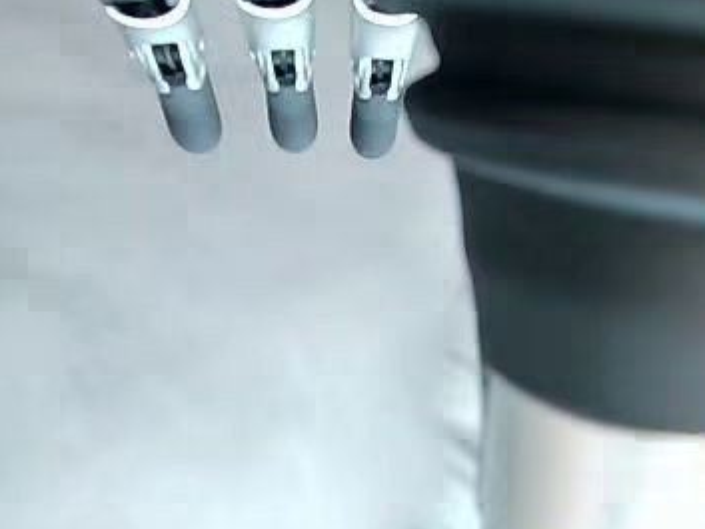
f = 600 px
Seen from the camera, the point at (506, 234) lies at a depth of 5 inches.
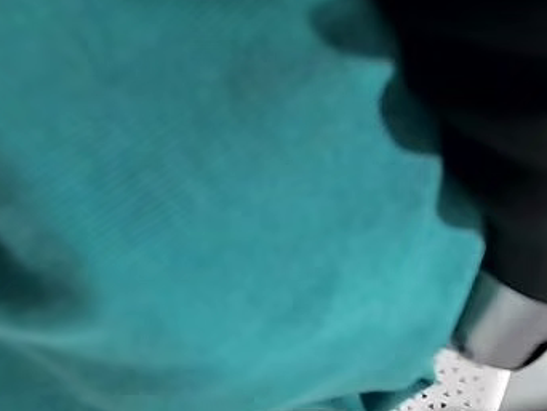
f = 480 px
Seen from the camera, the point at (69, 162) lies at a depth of 2 inches.
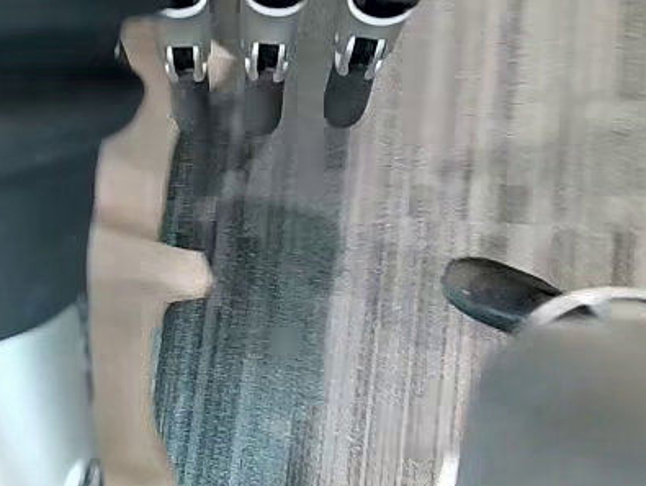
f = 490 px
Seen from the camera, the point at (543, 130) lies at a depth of 23 inches.
